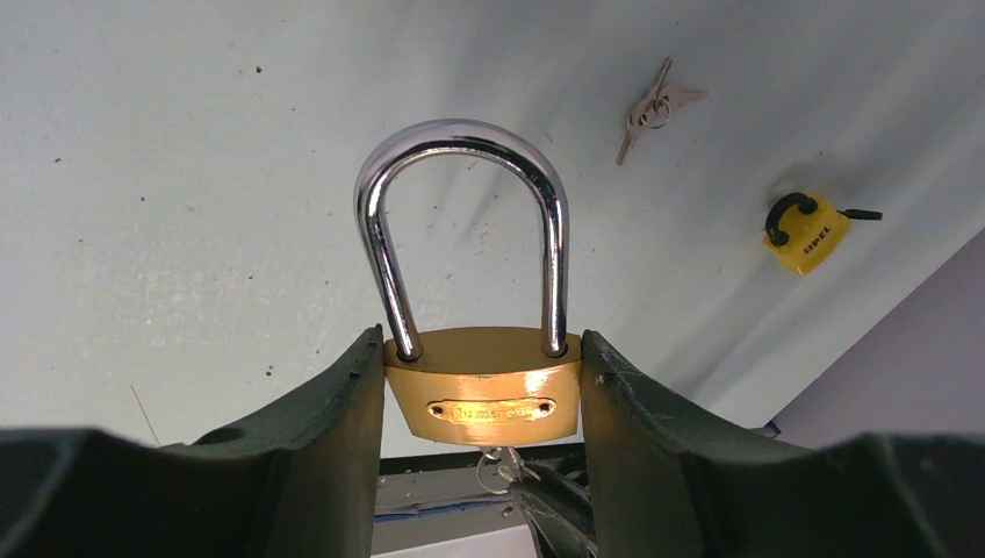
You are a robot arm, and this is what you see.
[request] First claim: the brass padlock at column 483, row 380 is not nearer the camera than the small yellow padlock at column 809, row 226. Second claim: the small yellow padlock at column 809, row 226 is not nearer the camera than the brass padlock at column 483, row 380. Which is accurate, the first claim or the second claim? Answer in JSON.
[reply] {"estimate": "the second claim"}
[request] In a left-right mirrored copy of this photo, which side shows the small yellow padlock at column 809, row 226, left or right? Answer in JSON.
[reply] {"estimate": "left"}
[request] Counting items across the picture from one side, which side, right or left, should you count from for the small yellow padlock at column 809, row 226 to be counted after the brass padlock at column 483, row 380? Answer in JSON.
[reply] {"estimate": "left"}
